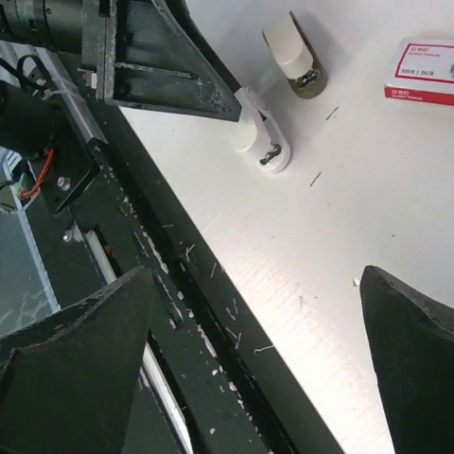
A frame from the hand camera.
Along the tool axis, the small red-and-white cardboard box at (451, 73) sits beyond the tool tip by 0.138 metres.
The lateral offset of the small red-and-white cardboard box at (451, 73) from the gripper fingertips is 0.114 metres right.
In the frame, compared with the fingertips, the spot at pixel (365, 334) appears lower.
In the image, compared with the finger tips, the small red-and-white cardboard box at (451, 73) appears higher.
